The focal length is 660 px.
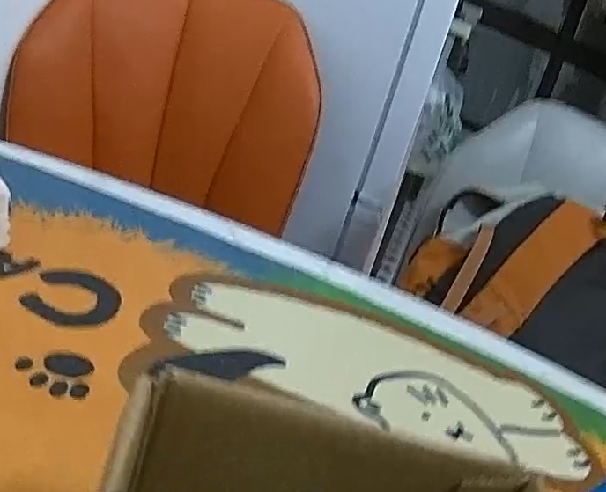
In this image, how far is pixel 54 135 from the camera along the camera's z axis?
37.17 inches

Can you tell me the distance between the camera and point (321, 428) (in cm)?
22.3

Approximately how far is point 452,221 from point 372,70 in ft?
1.073

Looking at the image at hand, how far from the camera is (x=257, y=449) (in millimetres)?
225

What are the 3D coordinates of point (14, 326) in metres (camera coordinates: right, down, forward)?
(-0.173, 0.045, 0.368)

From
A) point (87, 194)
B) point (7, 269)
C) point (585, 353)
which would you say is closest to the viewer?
point (7, 269)

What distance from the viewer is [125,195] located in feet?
1.860

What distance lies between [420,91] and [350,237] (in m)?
0.296

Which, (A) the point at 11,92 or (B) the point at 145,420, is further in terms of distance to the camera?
(A) the point at 11,92

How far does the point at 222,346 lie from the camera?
416 millimetres

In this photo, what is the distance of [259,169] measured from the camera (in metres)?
1.020

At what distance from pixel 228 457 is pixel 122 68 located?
2.833 feet

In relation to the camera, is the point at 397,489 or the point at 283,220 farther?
the point at 283,220

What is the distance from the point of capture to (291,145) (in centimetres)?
100.2

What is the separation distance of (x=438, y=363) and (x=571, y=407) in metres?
0.123

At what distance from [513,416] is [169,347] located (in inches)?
9.89

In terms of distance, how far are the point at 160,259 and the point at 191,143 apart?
0.577 m

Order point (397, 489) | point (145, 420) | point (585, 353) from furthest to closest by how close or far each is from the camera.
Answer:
point (585, 353), point (397, 489), point (145, 420)

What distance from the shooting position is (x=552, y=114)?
952mm

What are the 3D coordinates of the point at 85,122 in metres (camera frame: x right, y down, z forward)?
(-0.329, -0.199, 0.972)

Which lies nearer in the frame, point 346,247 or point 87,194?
point 87,194

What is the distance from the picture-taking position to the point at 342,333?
0.472m

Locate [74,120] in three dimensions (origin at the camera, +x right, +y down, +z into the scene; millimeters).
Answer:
(-342, -201, 955)
